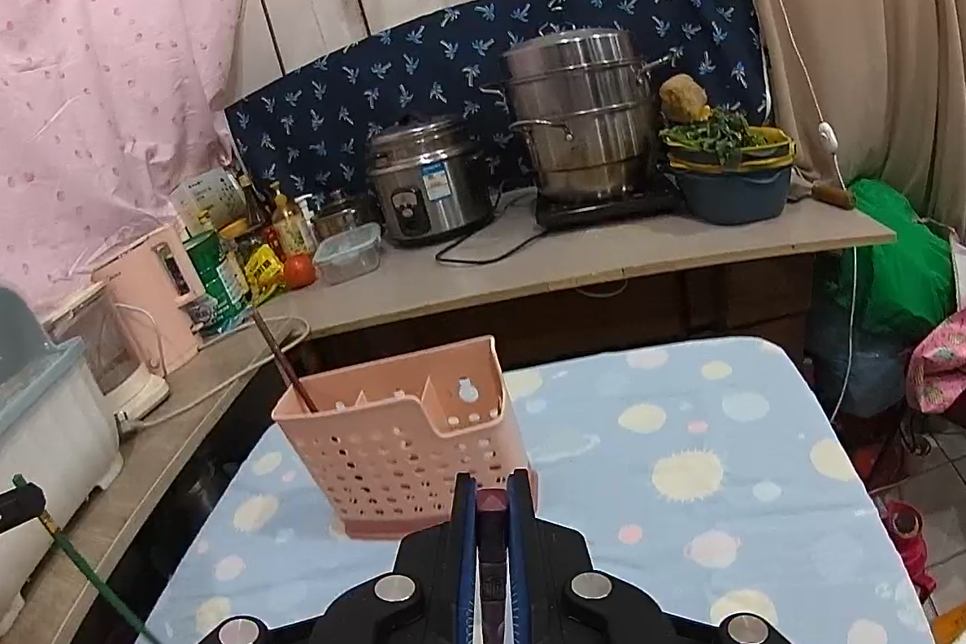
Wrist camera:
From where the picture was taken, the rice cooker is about 99 centimeters away.
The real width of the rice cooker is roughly 24 centimeters.
